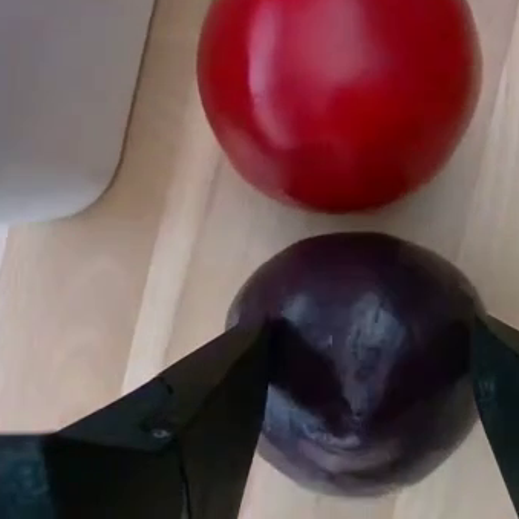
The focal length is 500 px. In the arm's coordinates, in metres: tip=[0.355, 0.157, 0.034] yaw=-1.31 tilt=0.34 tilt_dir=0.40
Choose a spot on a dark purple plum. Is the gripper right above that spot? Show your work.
Dark purple plum: at (365, 359)
Where the gripper would land: (376, 335)
Gap right in the image ~ -0.002 m
Gap up in the image ~ -0.004 m
Image right, in the arm's axes = (cos(yaw), sin(yaw)) = (cos(-1.31), sin(-1.31)) = (0.258, -0.966)
Image up, in the arm's axes = (-sin(yaw), cos(yaw)) = (0.966, 0.258)
Move = gap right * image right + gap up * image up = -0.002 * (0.258, -0.966) + (-0.004) * (0.966, 0.258) = (-0.004, 0.001) m
Target = tip + move = (0.355, 0.157) + (-0.004, 0.001) = (0.351, 0.158) m
Length of the move = sqrt((-0.004)**2 + 0.001**2) = 0.004 m
Lined up (within 0.02 m)? 0.004 < 0.02, so yes
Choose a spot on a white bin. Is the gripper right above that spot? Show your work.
White bin: at (5, 91)
Where the gripper would land: (376, 335)
Gap right in the image ~ -0.070 m
Gap up in the image ~ 0.049 m
Image right, in the arm's axes = (cos(yaw), sin(yaw)) = (cos(-1.31), sin(-1.31)) = (0.258, -0.966)
Image up, in the arm's axes = (-sin(yaw), cos(yaw)) = (0.966, 0.258)
Move = gap right * image right + gap up * image up = -0.070 * (0.258, -0.966) + 0.049 * (0.966, 0.258) = (0.029, 0.080) m
Target = tip + move = (0.355, 0.157) + (0.029, 0.080) = (0.384, 0.237) m
Length of the move = sqrt(0.029**2 + 0.080**2) = 0.085 m
Lined up (within 0.02 m)? 0.085 >= 0.02, so no
